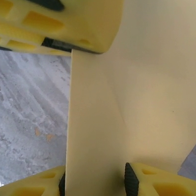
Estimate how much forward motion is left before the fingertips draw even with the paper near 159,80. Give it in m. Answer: 0.036
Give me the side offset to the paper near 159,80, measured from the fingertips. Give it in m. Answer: right by 0.036
